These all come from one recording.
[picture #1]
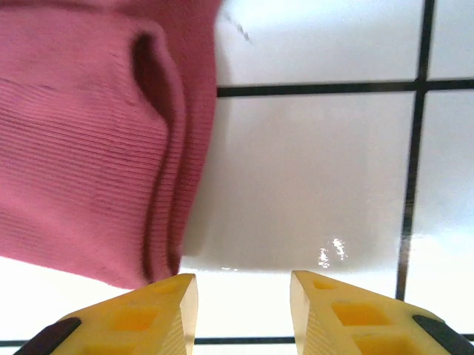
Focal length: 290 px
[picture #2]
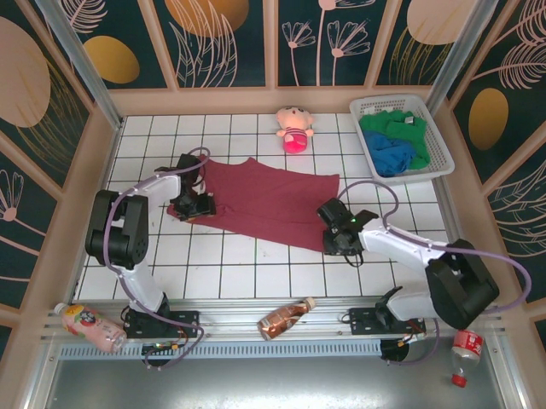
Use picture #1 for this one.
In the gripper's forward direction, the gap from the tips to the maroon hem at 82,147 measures 2.5 centimeters.
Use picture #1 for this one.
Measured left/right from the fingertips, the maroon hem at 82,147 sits 5.4 centimeters left.
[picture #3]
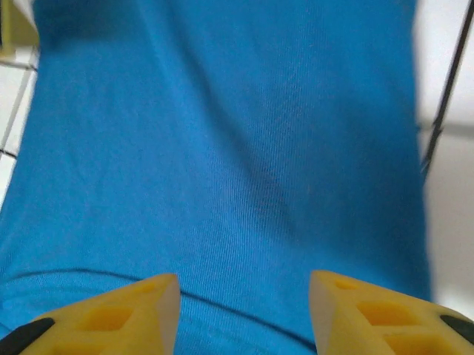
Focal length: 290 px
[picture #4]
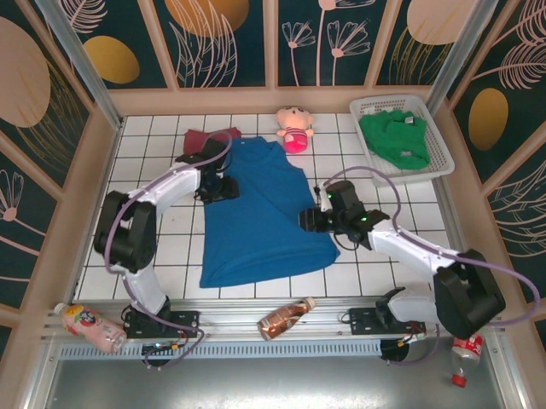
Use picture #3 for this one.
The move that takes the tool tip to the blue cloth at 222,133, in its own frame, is 1.2 centimeters left, 1.1 centimeters up and 12.7 centimeters forward.
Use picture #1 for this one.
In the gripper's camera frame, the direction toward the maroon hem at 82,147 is up.
